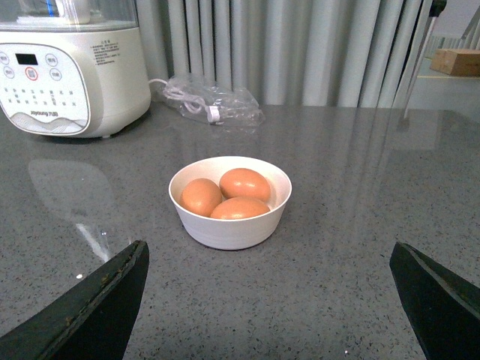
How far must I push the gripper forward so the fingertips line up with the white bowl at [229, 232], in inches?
Estimated 4.8 in.
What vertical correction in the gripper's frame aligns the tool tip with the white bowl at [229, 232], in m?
Move the gripper 0.093 m down.
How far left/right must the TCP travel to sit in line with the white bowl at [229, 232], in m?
Probably 0.018 m to the left.
